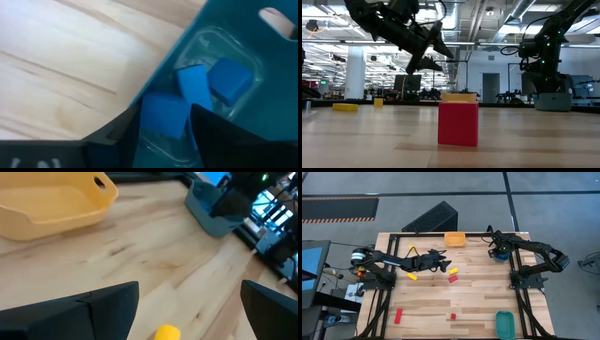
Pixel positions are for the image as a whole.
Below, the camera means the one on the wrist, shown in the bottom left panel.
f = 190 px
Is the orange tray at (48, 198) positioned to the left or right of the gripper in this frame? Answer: left
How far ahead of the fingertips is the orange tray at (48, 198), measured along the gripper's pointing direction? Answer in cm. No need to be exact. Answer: 19 cm
